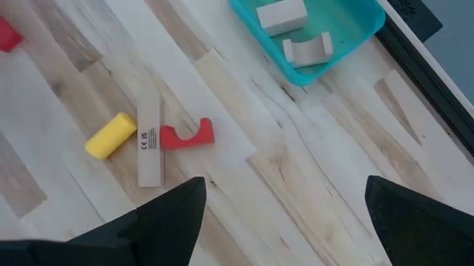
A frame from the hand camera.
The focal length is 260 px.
1. For the red arch, what's the left/right correction for the gripper?
Left 102 mm
2. lateral delta fingertips to the tan bar
Left 155 mm
3. remaining end effector advance to the tan bar?
225 mm
4. What's the distance between the gripper's fingertips and the yellow cylinder?
301 mm
5. How far ahead of your fingertips is the red arch, counting only the way the gripper faces?
212 mm
